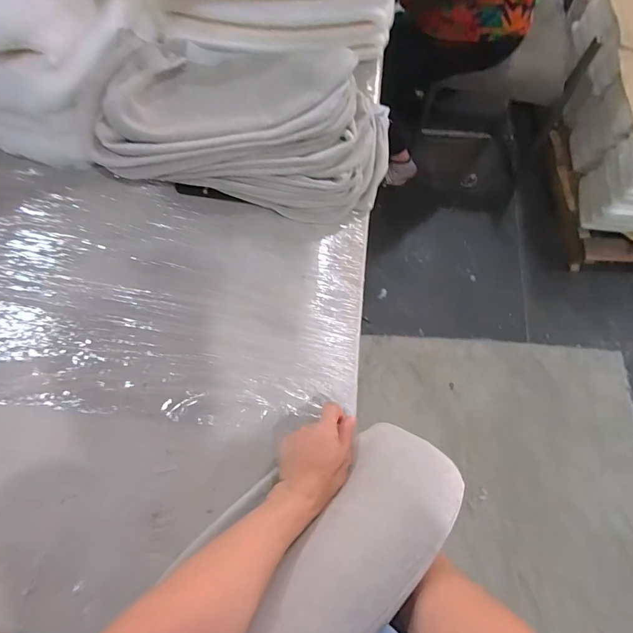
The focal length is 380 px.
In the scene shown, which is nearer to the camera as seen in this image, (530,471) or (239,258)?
(239,258)

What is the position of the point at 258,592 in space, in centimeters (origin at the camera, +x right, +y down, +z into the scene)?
(-5.7, 27.4, 37.3)

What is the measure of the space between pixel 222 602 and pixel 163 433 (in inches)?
11.31

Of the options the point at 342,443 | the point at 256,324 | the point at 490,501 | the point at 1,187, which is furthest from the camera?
the point at 490,501

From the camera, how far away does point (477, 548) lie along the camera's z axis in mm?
1173

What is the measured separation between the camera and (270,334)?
61.4cm

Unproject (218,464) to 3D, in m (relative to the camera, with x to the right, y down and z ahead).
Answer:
(-0.146, 0.220, 0.560)

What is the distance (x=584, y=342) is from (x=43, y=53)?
1684mm

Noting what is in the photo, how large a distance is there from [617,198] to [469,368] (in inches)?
28.41

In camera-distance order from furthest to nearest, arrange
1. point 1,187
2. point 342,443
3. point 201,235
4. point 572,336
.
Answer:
point 572,336
point 1,187
point 201,235
point 342,443

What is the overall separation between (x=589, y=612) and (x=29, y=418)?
4.966 feet

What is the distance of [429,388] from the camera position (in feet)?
4.410

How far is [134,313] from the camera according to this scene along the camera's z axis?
25.68 inches

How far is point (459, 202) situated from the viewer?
1667mm

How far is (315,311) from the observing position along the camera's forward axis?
0.640 metres

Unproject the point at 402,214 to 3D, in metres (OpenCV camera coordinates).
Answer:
(0.402, -0.475, 1.769)

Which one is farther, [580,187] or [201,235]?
[580,187]

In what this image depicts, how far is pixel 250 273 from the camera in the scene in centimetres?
64.5

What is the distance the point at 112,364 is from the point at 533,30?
157.4 cm

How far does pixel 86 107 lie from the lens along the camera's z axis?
1.951 feet

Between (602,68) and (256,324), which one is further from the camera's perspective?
(602,68)

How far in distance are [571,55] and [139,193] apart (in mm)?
1432

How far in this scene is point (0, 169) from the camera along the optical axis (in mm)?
795
